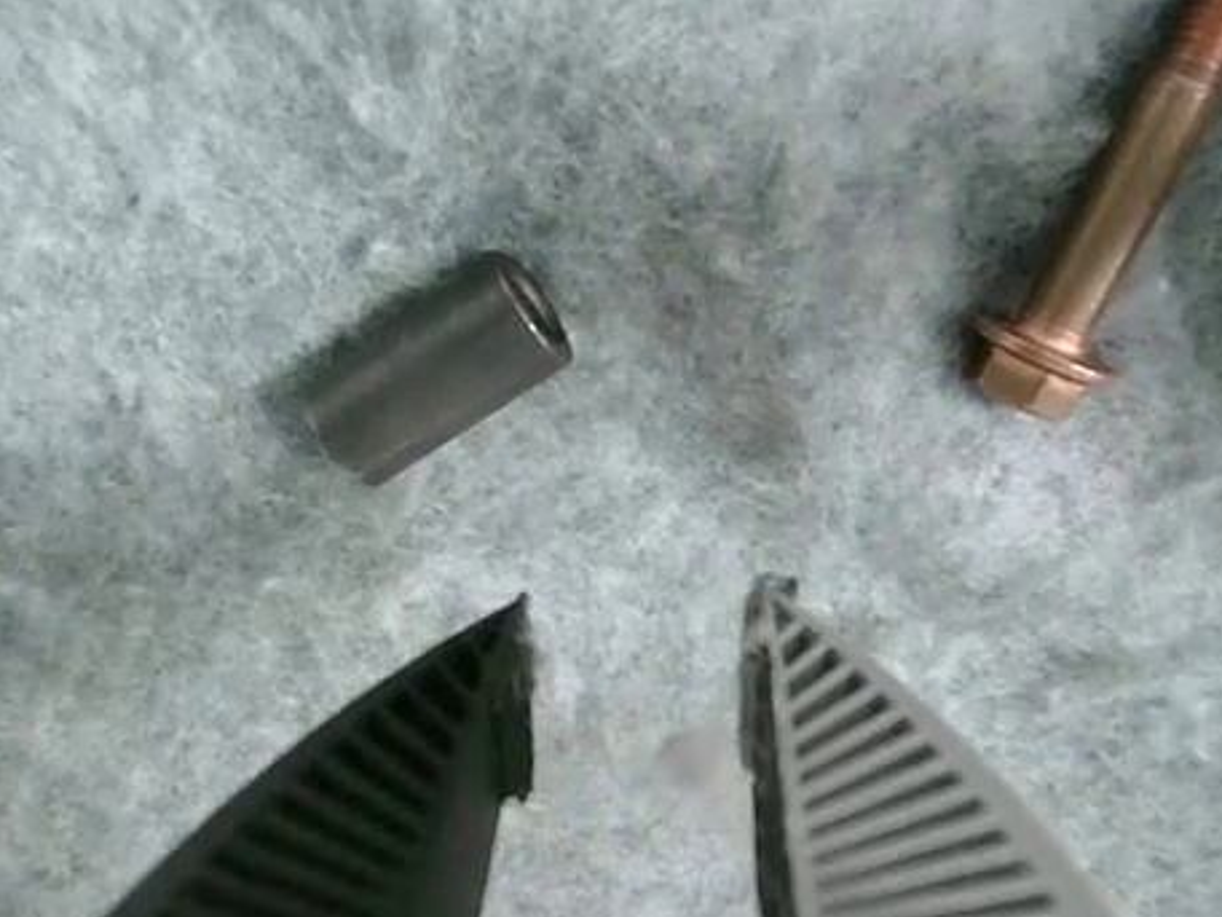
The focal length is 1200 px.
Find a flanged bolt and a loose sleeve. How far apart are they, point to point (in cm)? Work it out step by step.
Flanged bolt: pixel (1148, 154), depth ~ 15.5 cm
Loose sleeve: pixel (440, 365), depth ~ 16.5 cm
Offset in the image plane ~ 9.5 cm
Depth offset = 16.5 - 15.5 = 1.0 cm
Straight-line distance = sqrt(offset in the image plane**2 + depth offset**2) = sqrt(9.5**2 + 1.0**2) = 9.6 cm
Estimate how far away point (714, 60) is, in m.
0.16
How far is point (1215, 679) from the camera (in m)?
0.21
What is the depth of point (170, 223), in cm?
16.6
